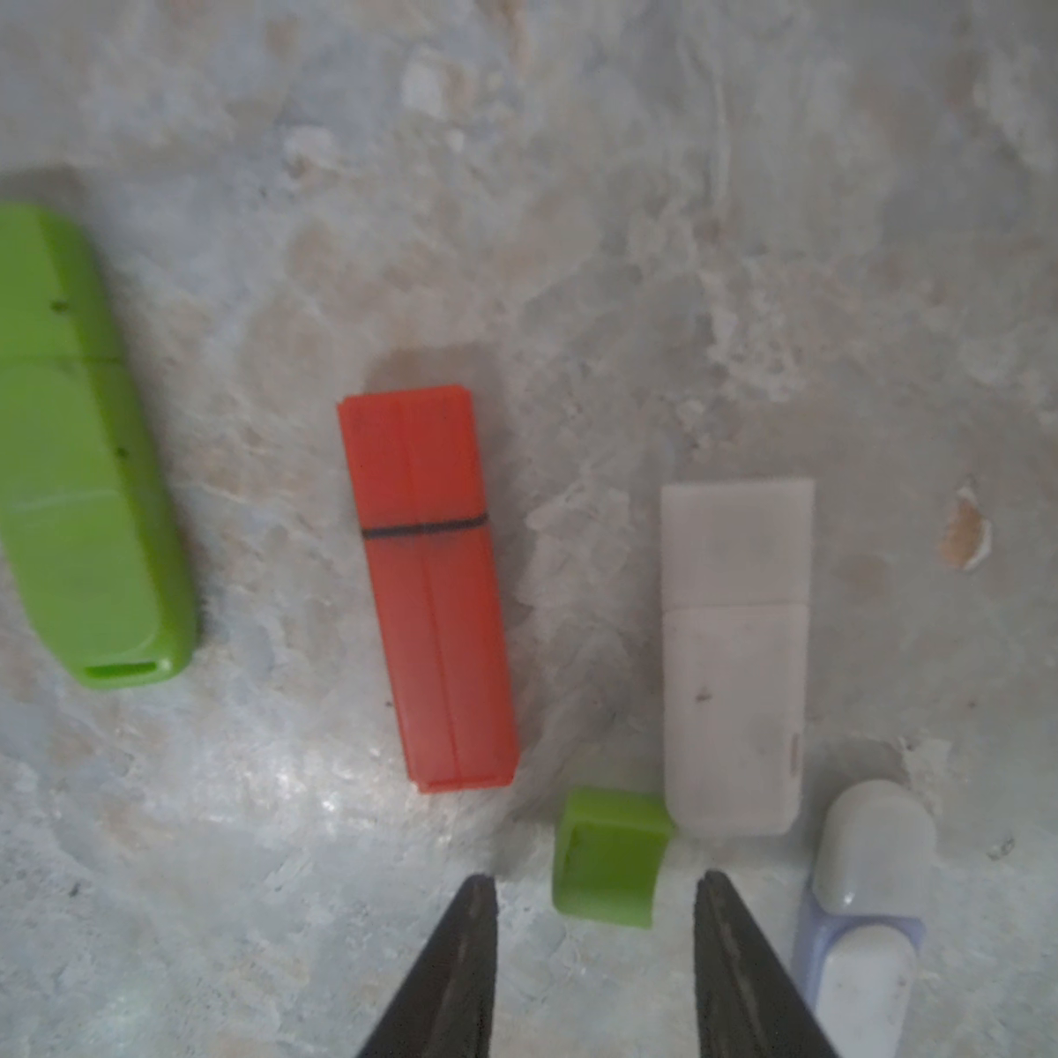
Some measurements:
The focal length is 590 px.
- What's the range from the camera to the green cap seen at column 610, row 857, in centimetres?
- I'd estimate 9 cm.
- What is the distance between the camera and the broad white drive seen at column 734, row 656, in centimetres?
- 9 cm or so.
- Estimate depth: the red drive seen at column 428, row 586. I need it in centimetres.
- Approximately 8 cm.
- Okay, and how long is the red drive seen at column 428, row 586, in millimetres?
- Looks like 55 mm.
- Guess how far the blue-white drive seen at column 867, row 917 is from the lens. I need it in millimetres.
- Close to 99 mm.
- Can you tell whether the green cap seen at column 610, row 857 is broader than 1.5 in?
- No.
